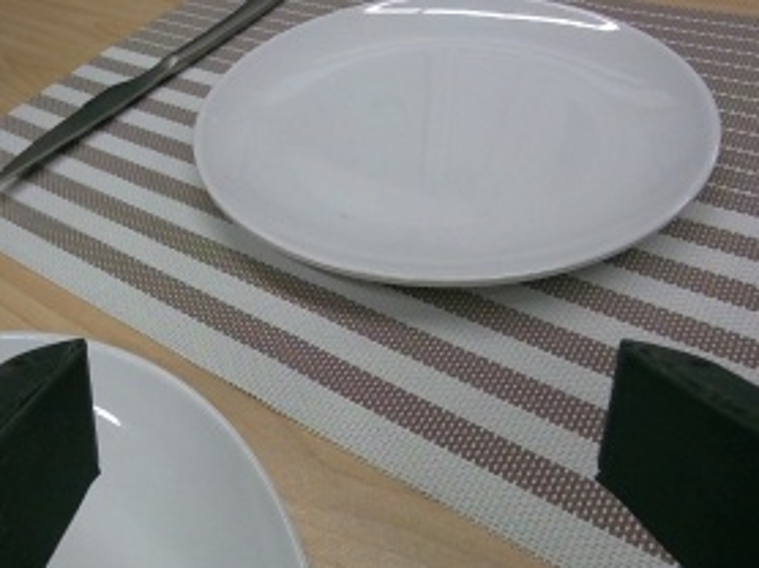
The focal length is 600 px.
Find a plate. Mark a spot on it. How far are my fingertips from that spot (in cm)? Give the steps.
Where the fingertips would meet: pixel (342, 362), depth ≈ 11.2 cm
Plate: pixel (449, 143), depth ≈ 24.6 cm
Forward = object depth - fingertip depth = 24.6 - 11.2 = 13.4 cm
Right of the fingertips ≈ 5.5 cm
Down from the fingertips ≈ -8.3 cm
Total distance = sqrt(forward^2 + right^2 + down^2) = sqrt(13.4^2 + 5.5^2 + (-8.3)^2) = 16.7 cm
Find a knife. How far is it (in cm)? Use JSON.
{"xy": [121, 94], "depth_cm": 30.4}
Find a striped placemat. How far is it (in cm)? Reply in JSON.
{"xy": [443, 378], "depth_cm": 18.0}
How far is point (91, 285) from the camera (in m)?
0.225
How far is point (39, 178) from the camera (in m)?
0.274
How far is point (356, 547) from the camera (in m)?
0.152
